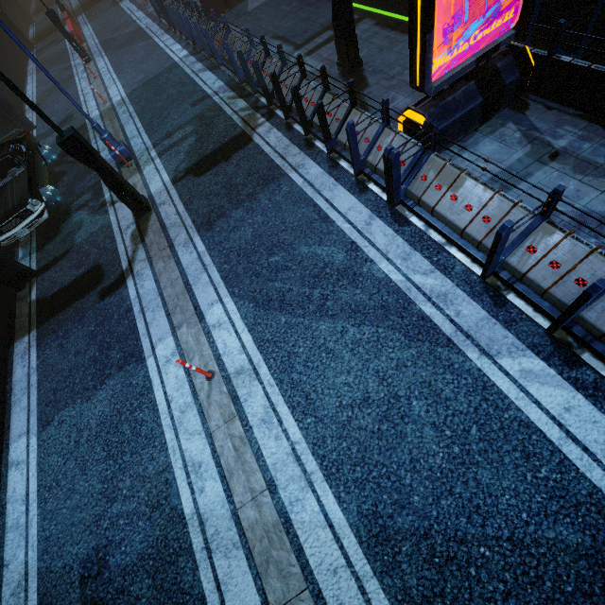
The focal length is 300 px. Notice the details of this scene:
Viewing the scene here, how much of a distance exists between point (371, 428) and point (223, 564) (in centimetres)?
285

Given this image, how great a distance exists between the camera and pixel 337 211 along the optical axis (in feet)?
22.1

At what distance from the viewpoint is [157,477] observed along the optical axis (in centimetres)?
520

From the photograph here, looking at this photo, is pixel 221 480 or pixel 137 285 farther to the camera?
pixel 137 285

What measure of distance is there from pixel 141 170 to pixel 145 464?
936 cm

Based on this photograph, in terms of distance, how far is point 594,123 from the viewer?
5.78 metres

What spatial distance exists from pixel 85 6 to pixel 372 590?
43922 millimetres

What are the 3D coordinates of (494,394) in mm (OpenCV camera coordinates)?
(2710, 1298, 4262)

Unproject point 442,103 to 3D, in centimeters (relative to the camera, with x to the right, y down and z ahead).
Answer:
(273, -387, 589)

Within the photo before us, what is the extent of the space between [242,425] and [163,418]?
1685 mm

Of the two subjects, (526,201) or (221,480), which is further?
(526,201)

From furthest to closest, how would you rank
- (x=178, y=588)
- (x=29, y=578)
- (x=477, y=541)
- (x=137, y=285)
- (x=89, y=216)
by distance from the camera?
(x=89, y=216) → (x=137, y=285) → (x=29, y=578) → (x=178, y=588) → (x=477, y=541)

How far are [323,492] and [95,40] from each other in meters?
29.9

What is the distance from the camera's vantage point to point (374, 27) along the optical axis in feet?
32.6

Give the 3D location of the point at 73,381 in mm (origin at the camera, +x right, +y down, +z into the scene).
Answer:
(-5171, 1781, 6824)

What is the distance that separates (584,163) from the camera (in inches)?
215

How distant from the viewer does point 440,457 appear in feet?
13.5

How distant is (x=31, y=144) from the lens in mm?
10492

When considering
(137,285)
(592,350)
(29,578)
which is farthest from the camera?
(137,285)

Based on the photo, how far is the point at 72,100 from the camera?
30.2 feet

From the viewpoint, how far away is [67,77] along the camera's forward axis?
1853 cm

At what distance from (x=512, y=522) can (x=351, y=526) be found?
1952 mm

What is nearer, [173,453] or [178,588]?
[178,588]
